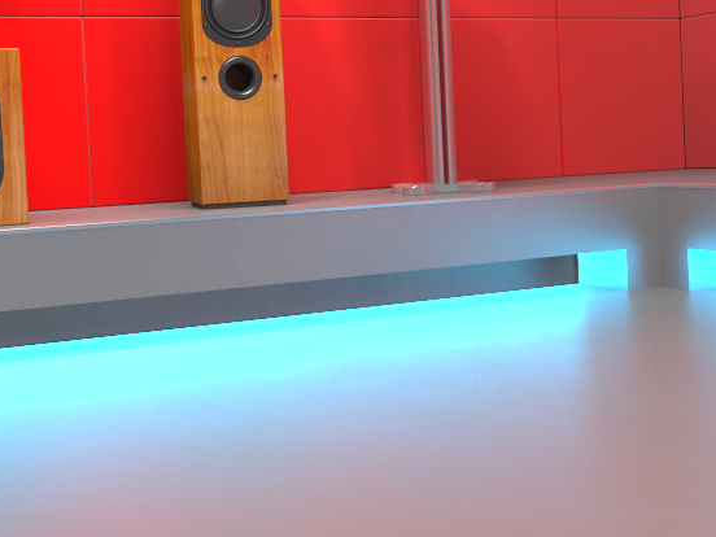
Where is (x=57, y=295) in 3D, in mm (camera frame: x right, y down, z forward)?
(-575, 51, 2196)

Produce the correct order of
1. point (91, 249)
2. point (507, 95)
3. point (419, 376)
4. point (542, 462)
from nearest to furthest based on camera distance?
point (542, 462) < point (419, 376) < point (91, 249) < point (507, 95)

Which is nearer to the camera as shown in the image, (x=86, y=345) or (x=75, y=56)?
(x=86, y=345)

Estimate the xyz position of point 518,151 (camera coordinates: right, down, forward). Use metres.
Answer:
(0.50, -0.37, 3.57)

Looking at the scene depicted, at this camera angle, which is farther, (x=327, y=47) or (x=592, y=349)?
(x=327, y=47)

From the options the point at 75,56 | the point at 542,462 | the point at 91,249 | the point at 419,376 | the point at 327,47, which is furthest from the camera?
the point at 327,47

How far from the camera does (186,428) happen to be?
1603 mm

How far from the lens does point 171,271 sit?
2294 millimetres

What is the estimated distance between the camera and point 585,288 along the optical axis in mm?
2869

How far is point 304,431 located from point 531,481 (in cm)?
38

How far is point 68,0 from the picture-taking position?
2930 mm

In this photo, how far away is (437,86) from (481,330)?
0.79 meters

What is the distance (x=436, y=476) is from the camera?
133cm

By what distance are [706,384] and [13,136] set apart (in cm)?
141

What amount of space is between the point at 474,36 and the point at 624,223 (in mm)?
958

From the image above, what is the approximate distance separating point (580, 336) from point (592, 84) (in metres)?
1.68

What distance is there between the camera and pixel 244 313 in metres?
2.58

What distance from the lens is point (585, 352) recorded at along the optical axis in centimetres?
204

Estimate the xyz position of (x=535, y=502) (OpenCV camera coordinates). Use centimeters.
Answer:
(18, 24, 122)

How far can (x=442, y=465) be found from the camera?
1373mm

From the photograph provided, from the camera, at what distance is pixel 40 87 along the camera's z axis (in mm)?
2918

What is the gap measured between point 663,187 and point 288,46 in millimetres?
1109

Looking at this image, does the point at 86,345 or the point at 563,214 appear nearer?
the point at 86,345
